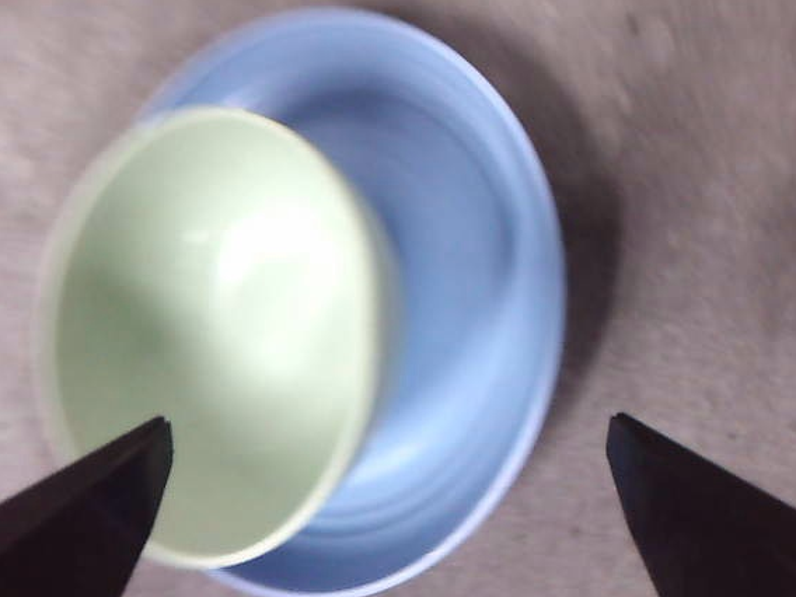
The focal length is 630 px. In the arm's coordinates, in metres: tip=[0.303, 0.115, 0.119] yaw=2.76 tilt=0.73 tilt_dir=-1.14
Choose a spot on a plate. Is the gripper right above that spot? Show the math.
Plate: pixel (477, 300)
Where the gripper would land: (525, 409)
Gap right in the image ≈ -0.021 m
Gap up in the image ≈ 0.034 m
Image right, in the arm's axes = (cos(yaw), sin(yaw)) = (cos(2.76), sin(2.76)) = (-0.928, 0.372)
Image up, in the arm's axes = (-sin(yaw), cos(yaw)) = (-0.372, -0.928)
Move = gap right × image right + gap up × image up = -0.021 × (-0.928, 0.372) + 0.034 × (-0.372, -0.928) = (0.007, -0.039) m
New position = tip + move = (0.303, 0.115) + (0.007, -0.039) = (0.310, 0.076) m
Length of the move = √(0.007² + (-0.039)²) = 0.040 m
Lined up (within 0.02 m)? 0.040 ≥ 0.02, so no
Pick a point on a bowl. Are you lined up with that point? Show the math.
Bowl: pixel (208, 327)
Where the gripper would land: (525, 409)
Gap right in the image ≈ -0.131 m
Gap up in the image ≈ 0.025 m
Image right, in the arm's axes = (cos(yaw), sin(yaw)) = (cos(2.76), sin(2.76)) = (-0.928, 0.372)
Image up, in the arm's axes = (-sin(yaw), cos(yaw)) = (-0.372, -0.928)
Move = gap right × image right + gap up × image up = -0.131 × (-0.928, 0.372) + 0.025 × (-0.372, -0.928) = (0.112, -0.072) m
New position = tip + move = (0.303, 0.115) + (0.112, -0.072) = (0.415, 0.043) m
Length of the move = √(0.112² + (-0.072)²) = 0.133 m
Lined up (within 0.02 m)? 0.133 ≥ 0.02, so no
